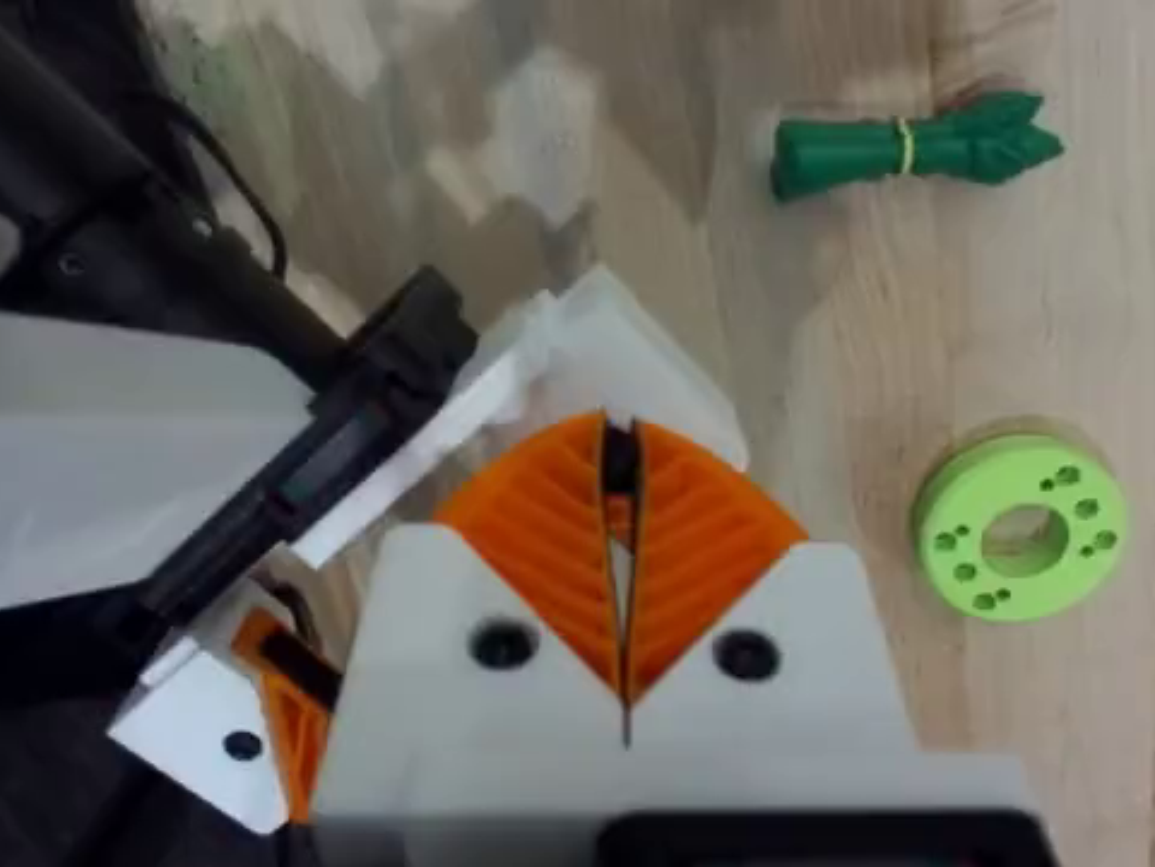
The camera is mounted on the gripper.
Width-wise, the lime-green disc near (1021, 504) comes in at 8.6 cm.
